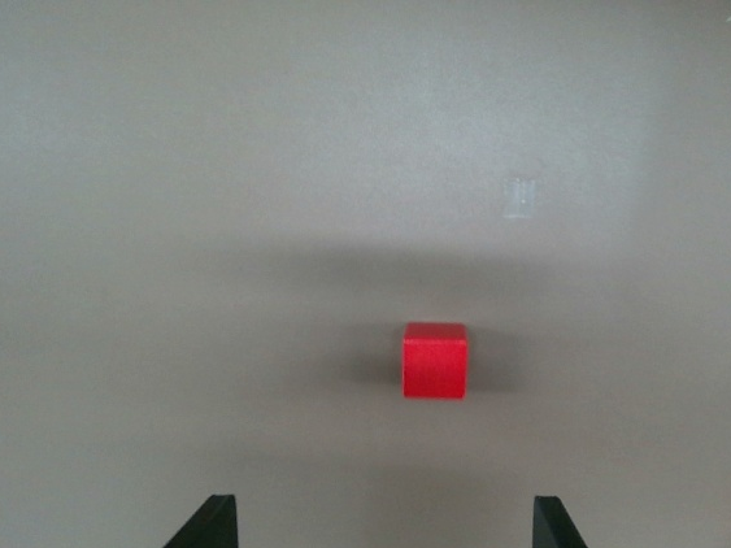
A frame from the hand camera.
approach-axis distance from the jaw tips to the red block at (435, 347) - 9 inches
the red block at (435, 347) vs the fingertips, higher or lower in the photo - Higher
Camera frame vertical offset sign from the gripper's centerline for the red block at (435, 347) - Up
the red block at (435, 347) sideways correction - 1 inch to the right
